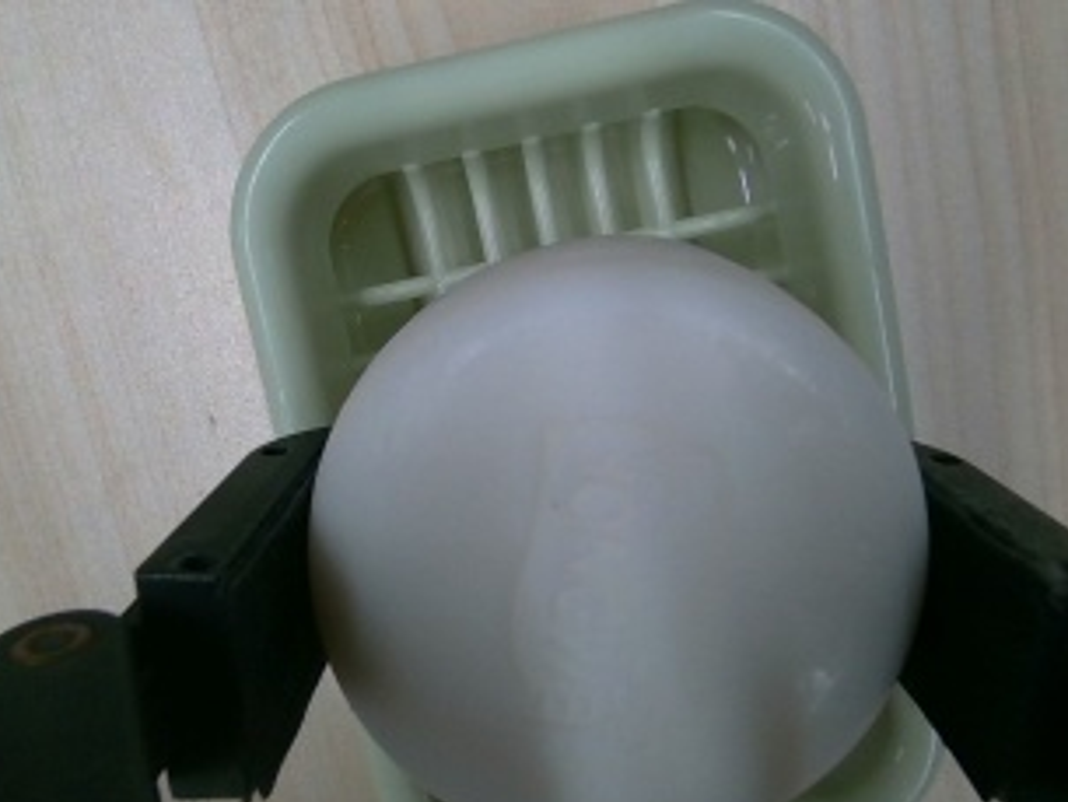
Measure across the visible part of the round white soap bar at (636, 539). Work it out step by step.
Actual span ≈ 6.1 cm
Opposite edges: (313, 539), (926, 539)
Apparent span = 926 - 313 = 613 px
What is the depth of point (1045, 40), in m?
0.127
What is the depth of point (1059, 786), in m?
0.068
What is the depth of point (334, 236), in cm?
10.9
